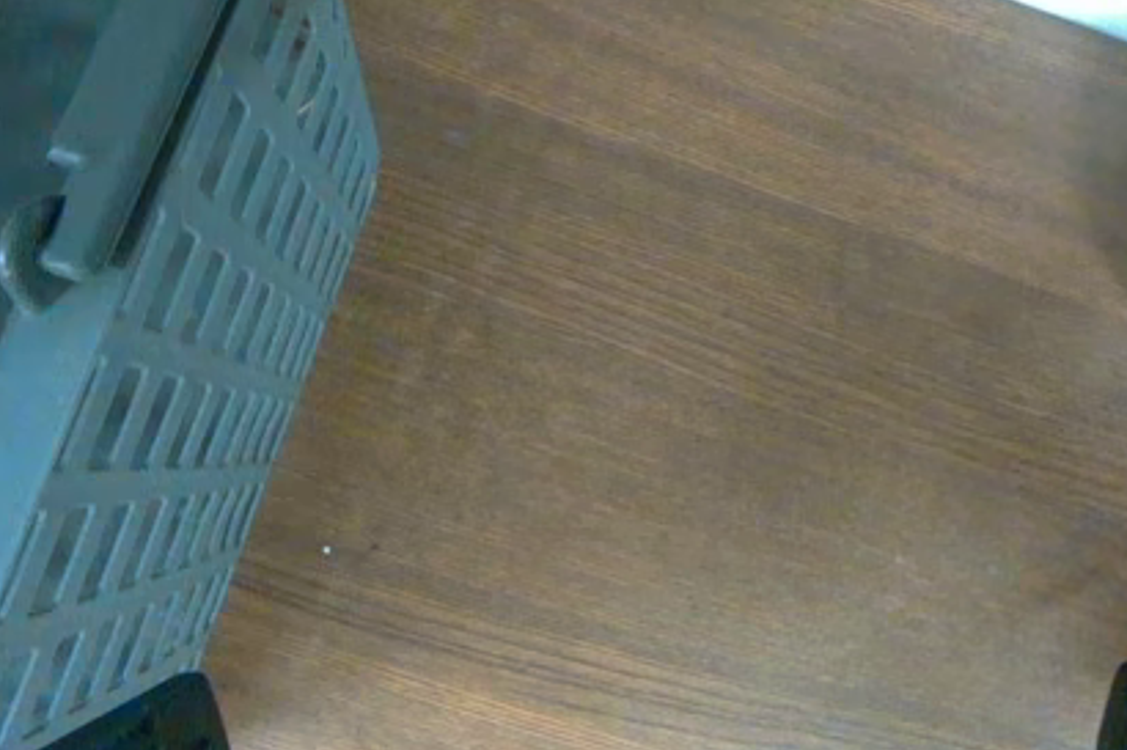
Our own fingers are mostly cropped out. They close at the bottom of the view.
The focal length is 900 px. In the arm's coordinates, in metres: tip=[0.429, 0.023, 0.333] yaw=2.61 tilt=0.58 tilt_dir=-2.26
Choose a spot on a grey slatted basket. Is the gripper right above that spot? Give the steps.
Grey slatted basket: pixel (169, 267)
Going straight down, the gripper lands at: (598, 554)
Gap right in the image ≈ -0.108 m
Gap up in the image ≈ 0.078 m
Image right, in the arm's axes = (cos(yaw), sin(yaw)) = (cos(2.61), sin(2.61)) = (-0.862, 0.507)
Image up, in the arm's axes = (-sin(yaw), cos(yaw)) = (-0.507, -0.862)
Move = gap right * image right + gap up * image up = -0.108 * (-0.862, 0.507) + 0.078 * (-0.507, -0.862) = (0.054, -0.122) m
Target = tip + move = (0.429, 0.023) + (0.054, -0.122) = (0.483, -0.099) m
Length of the move = sqrt(0.054^2 + (-0.122)^2) = 0.133 m
Lined up (within 0.02 m)? 0.133 >= 0.02, so no
